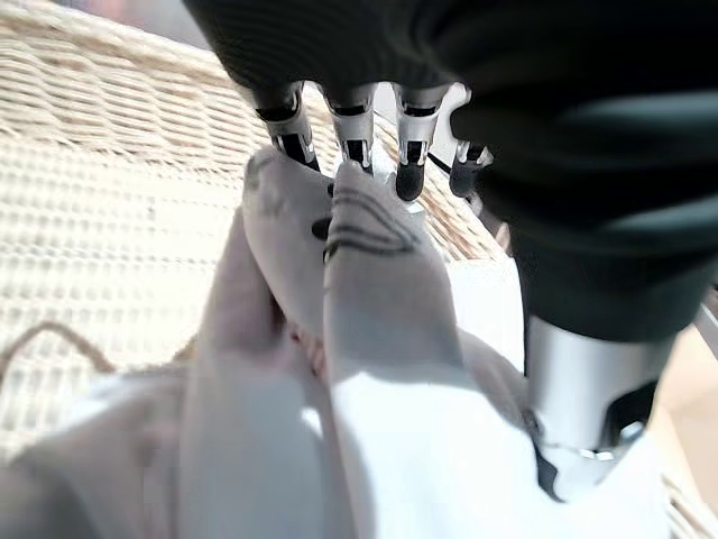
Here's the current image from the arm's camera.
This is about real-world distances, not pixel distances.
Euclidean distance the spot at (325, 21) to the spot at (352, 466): 88 mm
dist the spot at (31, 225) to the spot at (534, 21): 247 mm
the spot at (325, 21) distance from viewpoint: 61 mm
